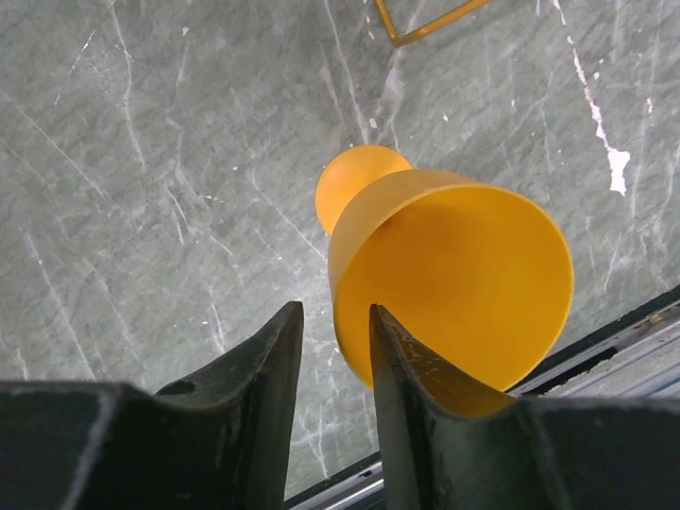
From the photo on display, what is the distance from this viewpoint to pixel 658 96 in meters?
0.285

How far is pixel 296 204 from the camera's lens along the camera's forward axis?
11.33 inches

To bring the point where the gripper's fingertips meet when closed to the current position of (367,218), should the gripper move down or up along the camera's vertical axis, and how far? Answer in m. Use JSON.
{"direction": "up", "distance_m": 0.032}

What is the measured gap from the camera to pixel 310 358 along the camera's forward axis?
0.333 m

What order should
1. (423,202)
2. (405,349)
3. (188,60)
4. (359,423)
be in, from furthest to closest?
(359,423)
(188,60)
(423,202)
(405,349)

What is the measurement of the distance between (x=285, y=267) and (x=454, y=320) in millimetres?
150

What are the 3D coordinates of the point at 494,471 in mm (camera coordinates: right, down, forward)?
(14, 19, 37)

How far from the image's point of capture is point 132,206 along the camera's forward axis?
0.277m

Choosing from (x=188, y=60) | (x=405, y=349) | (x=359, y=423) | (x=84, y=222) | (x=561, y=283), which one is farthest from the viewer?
(x=359, y=423)

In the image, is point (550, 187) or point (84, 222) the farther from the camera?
point (550, 187)

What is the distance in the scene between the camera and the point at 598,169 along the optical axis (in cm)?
30.0

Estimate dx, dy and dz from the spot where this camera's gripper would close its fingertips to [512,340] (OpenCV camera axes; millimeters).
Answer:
(66, 13, 11)

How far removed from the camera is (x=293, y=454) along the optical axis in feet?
1.208

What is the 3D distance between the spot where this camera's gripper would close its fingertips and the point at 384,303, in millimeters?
55

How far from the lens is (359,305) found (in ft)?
0.593

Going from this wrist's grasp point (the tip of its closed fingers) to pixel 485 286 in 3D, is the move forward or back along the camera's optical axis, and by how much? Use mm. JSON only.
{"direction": "forward", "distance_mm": 33}

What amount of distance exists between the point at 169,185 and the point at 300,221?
3.54 inches

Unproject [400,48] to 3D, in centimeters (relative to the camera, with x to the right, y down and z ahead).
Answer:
(3.8, -13.1, 25.8)

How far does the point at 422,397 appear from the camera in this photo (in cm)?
6.9

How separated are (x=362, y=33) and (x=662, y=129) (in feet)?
0.737

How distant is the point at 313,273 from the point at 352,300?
5.14 inches

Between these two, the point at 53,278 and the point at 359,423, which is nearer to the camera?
the point at 53,278

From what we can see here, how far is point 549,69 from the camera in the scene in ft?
0.892

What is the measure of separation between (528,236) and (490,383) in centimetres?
5.6

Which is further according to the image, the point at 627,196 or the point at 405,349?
the point at 627,196

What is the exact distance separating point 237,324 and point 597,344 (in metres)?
0.307

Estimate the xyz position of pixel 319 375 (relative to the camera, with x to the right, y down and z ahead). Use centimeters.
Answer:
(-1.6, 9.6, 34.0)
